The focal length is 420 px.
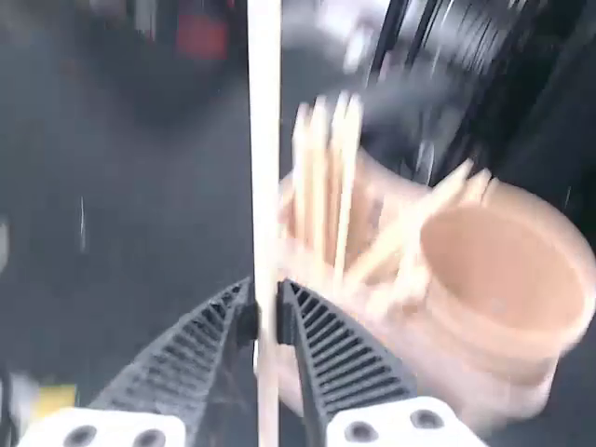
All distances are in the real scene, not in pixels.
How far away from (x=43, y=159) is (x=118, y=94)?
0.377 feet

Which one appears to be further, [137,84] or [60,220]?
[137,84]

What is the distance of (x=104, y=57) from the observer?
1.689 ft

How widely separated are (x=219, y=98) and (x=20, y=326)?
304 millimetres

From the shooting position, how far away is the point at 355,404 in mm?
83

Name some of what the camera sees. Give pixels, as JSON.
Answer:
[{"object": "cup", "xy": [507, 270]}, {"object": "basket", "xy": [391, 326]}]

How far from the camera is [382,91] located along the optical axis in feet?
1.962

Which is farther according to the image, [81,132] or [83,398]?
[81,132]

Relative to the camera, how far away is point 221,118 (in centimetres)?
46.9

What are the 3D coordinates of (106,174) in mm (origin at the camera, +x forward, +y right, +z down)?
(406, -178, -40)

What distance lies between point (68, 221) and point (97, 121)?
13.1 cm

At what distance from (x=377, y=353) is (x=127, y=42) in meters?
0.558

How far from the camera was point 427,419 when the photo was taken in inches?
3.02

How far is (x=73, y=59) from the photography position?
507mm

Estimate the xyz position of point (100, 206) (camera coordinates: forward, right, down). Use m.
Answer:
(0.382, -0.173, -0.010)

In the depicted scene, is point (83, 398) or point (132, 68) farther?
point (132, 68)

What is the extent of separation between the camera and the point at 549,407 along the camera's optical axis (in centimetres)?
31.4

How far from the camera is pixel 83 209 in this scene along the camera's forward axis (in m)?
0.378
